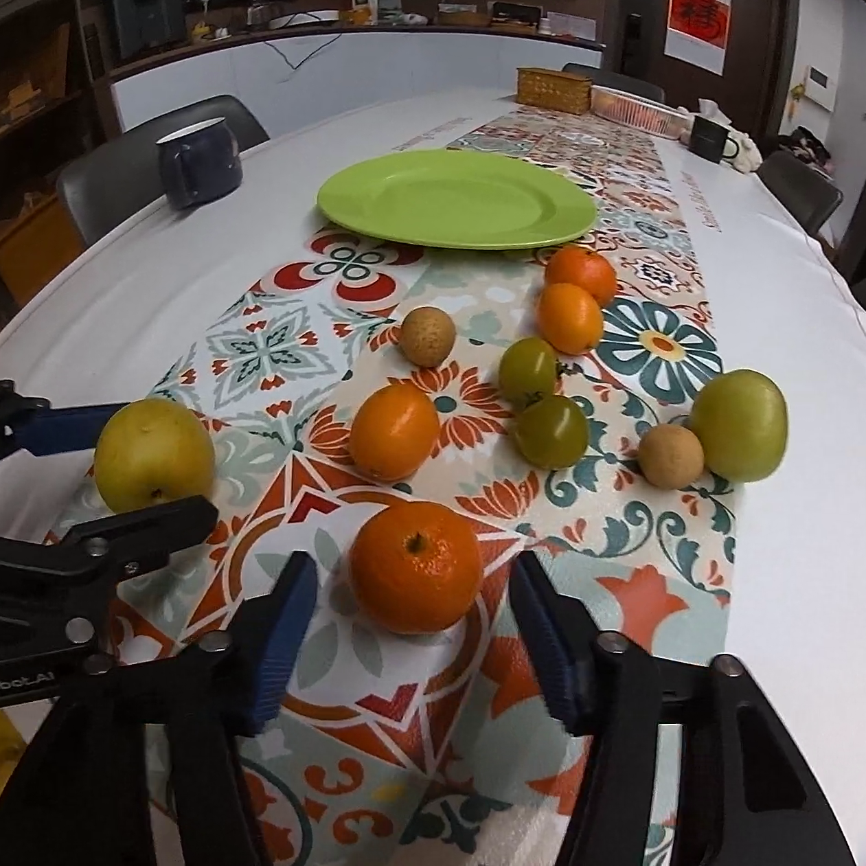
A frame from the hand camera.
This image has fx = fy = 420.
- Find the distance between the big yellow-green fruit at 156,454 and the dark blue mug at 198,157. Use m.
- around 0.367m
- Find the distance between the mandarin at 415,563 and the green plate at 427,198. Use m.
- around 0.306m
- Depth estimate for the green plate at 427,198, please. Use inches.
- around 12.0in
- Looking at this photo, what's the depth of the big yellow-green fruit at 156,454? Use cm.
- around 12.2cm
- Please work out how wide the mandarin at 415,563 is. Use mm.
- around 37mm
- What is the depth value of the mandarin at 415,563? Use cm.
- around 10.8cm
